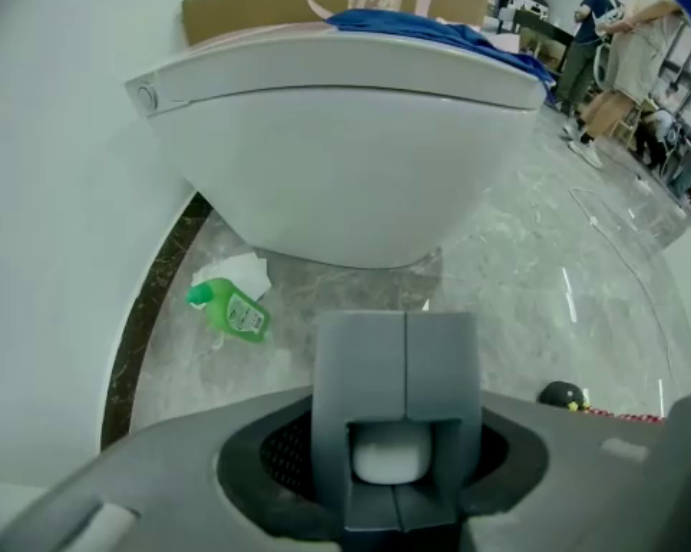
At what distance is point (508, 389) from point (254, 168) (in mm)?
695

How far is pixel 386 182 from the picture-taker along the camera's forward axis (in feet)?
0.987

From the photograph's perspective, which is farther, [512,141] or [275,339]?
[275,339]

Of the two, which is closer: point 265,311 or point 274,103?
point 274,103

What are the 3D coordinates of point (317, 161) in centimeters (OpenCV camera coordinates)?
(-4.3, -16.2, 29.0)

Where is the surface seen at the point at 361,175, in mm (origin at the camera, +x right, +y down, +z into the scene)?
(21, -146, 298)

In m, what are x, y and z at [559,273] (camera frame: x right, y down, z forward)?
(0.695, -0.009, 0.504)

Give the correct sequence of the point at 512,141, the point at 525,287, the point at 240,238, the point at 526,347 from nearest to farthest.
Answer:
the point at 512,141 < the point at 526,347 < the point at 525,287 < the point at 240,238

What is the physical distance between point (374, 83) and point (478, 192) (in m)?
0.237

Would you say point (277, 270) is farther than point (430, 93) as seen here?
Yes

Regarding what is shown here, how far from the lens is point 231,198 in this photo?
428mm

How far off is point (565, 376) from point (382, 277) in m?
0.581

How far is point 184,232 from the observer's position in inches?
25.86

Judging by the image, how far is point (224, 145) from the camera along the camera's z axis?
0.295 m

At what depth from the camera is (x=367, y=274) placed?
22.62 inches

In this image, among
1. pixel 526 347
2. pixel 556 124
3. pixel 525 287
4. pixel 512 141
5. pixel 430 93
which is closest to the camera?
pixel 430 93

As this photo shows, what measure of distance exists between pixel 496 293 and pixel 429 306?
205 mm

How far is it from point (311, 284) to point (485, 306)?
1.529 ft

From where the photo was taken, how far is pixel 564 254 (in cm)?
53.3

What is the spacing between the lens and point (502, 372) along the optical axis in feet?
1.344

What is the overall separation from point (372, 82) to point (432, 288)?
1.552 ft

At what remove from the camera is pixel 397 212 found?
0.358m

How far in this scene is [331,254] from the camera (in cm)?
54.2
